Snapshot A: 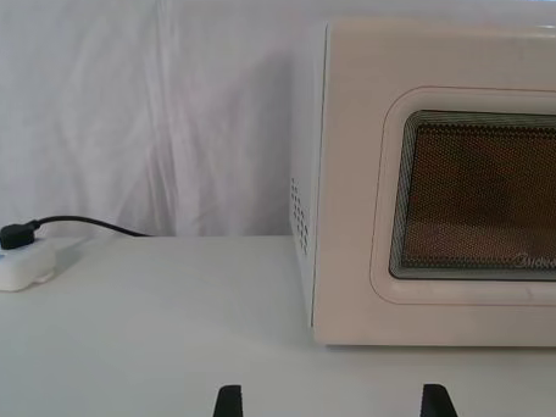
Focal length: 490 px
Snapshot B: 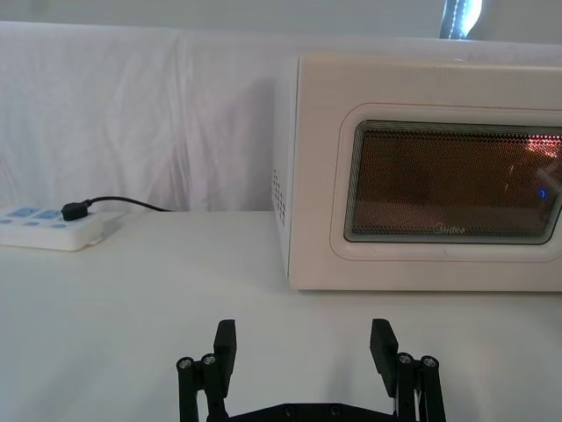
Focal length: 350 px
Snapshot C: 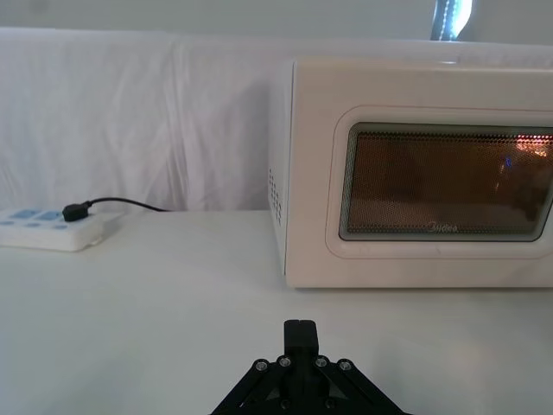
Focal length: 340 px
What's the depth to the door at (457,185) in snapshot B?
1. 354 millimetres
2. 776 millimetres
1.
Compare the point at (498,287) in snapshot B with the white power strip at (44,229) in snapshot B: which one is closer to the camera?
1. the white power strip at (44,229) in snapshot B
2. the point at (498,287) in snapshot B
2.
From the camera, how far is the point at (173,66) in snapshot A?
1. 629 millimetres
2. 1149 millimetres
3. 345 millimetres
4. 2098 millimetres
1.
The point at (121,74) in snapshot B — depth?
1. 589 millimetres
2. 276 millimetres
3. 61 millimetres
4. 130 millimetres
1.
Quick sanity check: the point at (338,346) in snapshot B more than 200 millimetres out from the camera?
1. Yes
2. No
1.
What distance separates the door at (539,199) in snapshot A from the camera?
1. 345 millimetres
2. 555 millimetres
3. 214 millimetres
1.
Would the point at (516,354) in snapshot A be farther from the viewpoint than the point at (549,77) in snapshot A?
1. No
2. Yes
2.
